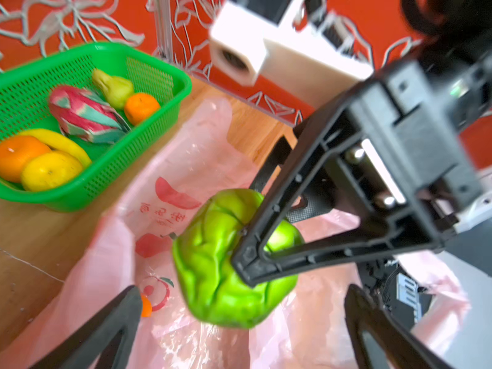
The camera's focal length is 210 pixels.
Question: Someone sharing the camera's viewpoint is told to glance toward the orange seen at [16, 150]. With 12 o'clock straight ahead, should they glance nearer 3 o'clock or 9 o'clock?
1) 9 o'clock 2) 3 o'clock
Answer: 1

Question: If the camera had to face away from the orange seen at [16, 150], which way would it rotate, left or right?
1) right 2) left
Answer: 1

